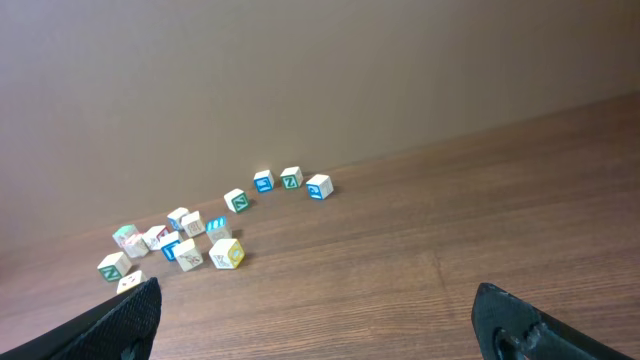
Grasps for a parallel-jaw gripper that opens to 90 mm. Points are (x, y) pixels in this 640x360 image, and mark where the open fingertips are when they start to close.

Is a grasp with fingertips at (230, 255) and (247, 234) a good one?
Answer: No

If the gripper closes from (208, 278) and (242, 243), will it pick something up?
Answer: Yes

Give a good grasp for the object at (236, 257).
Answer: [[210, 262], [246, 261]]

